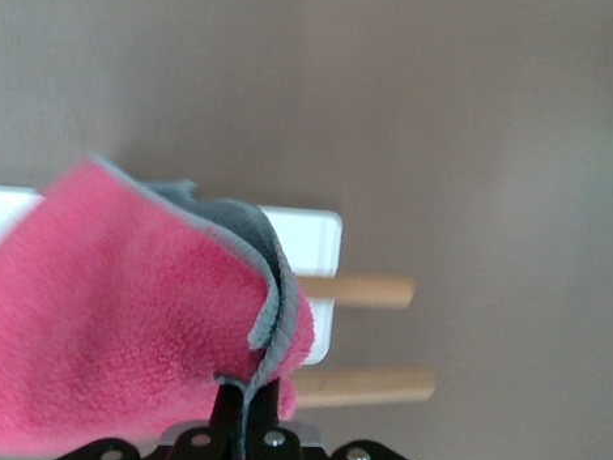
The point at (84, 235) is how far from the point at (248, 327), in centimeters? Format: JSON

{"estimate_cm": 8.4}

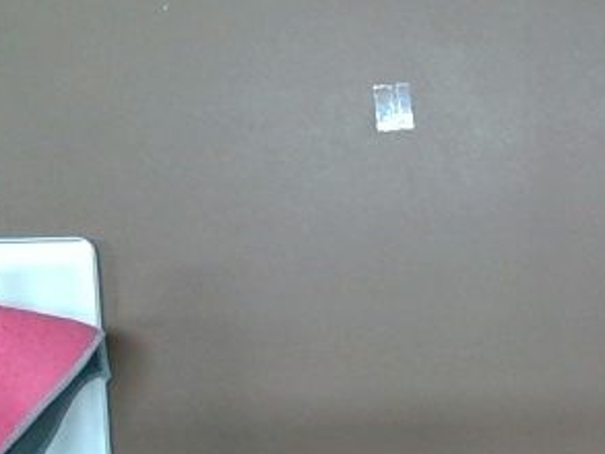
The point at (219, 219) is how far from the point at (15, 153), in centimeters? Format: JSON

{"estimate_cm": 14.2}

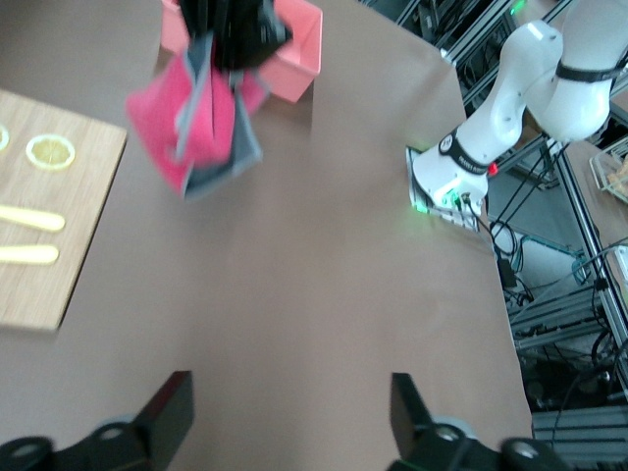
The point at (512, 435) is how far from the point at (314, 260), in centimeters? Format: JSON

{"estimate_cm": 52.5}

